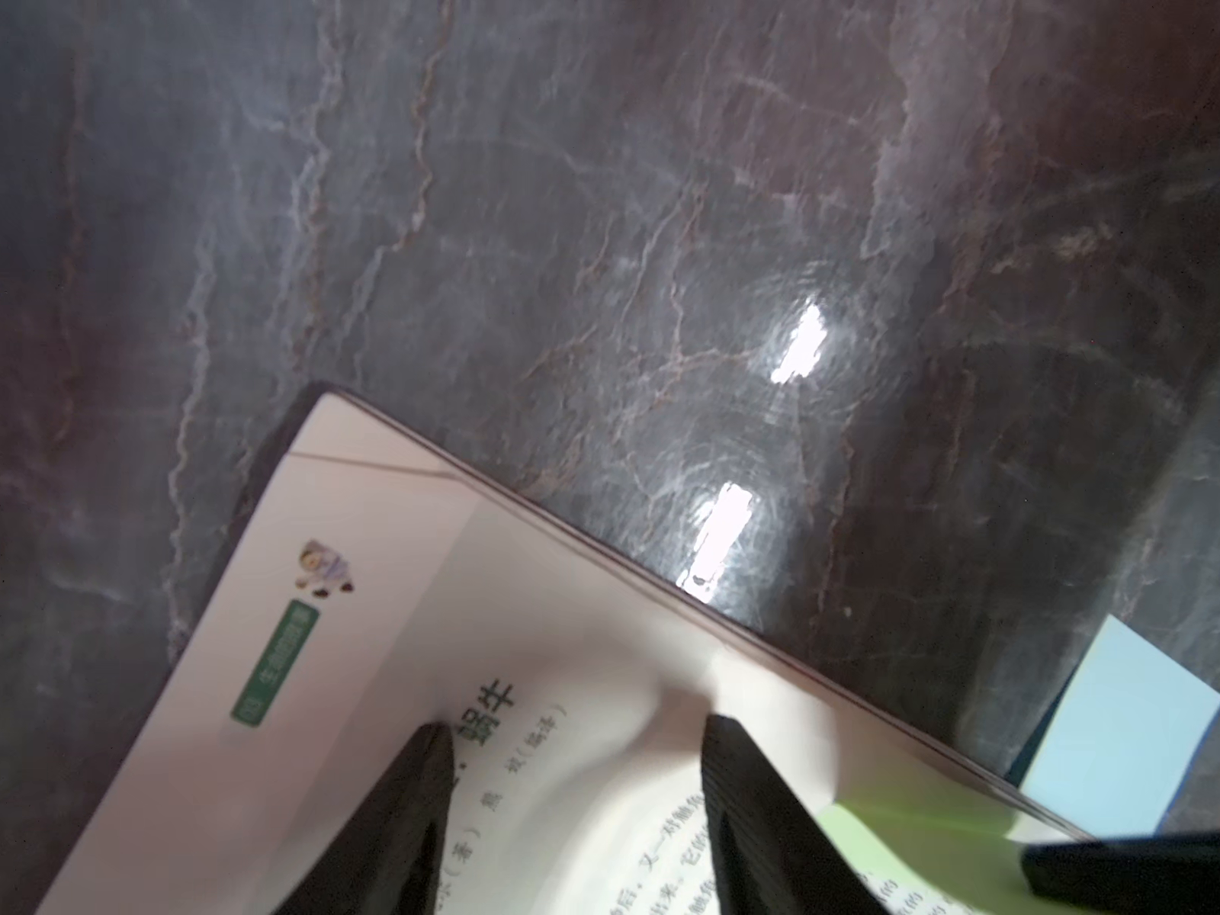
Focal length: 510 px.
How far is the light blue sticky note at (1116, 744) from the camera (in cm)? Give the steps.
Actual size: about 4.8 cm
Edge pixels: (1067, 820), (1172, 660)
Apparent size = sqrt((1172 - 1067)^2 + (820 - 660)^2) = 191 px
Depth = focal length * actual size / apparent size = 510 * 4.8 / 191 = 12.8 cm
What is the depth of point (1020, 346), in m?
0.110
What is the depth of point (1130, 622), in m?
0.128
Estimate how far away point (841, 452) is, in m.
0.106
